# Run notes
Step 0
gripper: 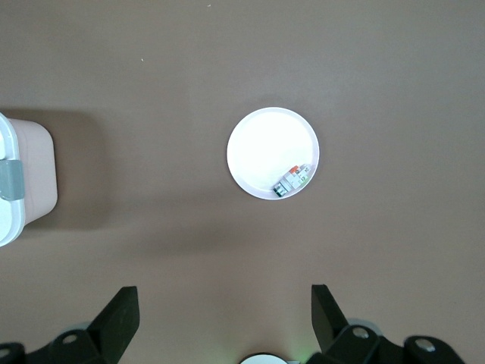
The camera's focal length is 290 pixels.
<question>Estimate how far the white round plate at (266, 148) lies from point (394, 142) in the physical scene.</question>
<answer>0.265 metres</answer>
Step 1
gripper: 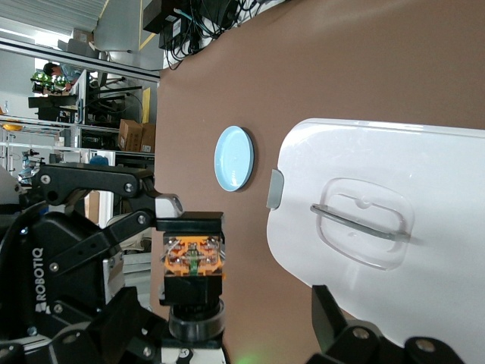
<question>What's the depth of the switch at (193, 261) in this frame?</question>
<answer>0.174 metres</answer>
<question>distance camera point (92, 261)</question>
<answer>0.191 metres</answer>
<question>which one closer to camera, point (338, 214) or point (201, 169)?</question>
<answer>point (338, 214)</answer>
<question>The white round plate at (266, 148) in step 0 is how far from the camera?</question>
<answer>0.599 metres</answer>
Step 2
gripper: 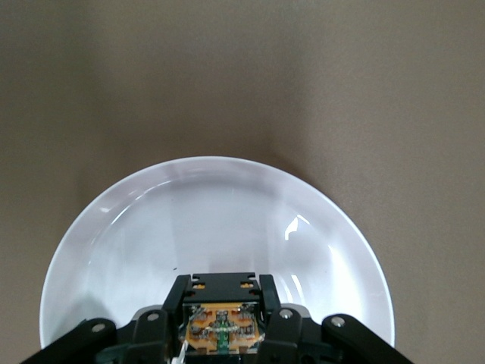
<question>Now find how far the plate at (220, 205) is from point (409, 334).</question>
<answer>0.130 metres</answer>
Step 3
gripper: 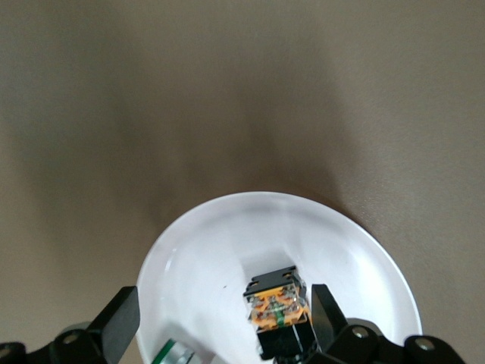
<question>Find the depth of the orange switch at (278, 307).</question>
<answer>0.171 metres</answer>
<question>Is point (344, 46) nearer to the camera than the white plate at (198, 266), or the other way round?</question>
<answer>point (344, 46)</answer>
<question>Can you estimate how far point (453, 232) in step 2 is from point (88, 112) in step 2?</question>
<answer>0.214 metres</answer>
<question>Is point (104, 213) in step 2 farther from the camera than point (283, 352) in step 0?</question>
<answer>no</answer>
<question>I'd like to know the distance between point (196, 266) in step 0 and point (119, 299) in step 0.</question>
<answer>0.535 metres</answer>
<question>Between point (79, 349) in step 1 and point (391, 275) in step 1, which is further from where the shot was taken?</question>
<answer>point (391, 275) in step 1</answer>
